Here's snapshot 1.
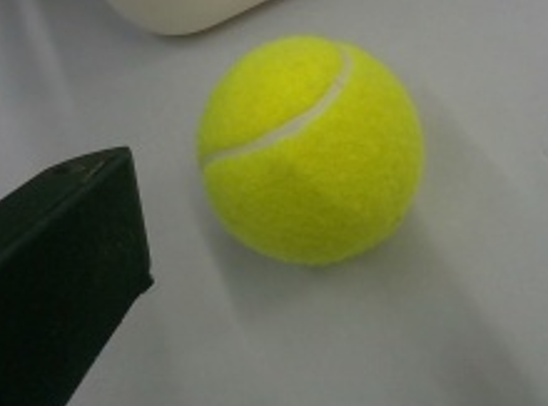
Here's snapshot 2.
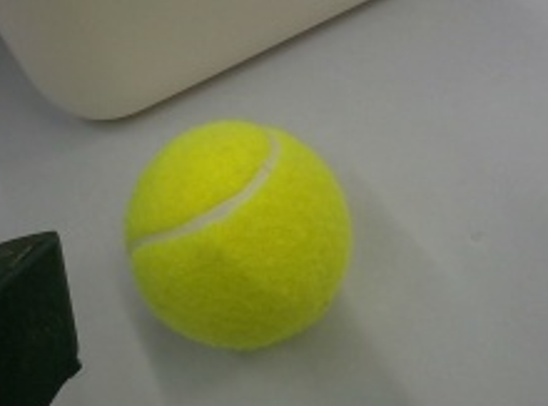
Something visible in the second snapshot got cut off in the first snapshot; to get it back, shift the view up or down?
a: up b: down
a: up
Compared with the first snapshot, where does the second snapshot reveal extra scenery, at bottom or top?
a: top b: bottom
a: top
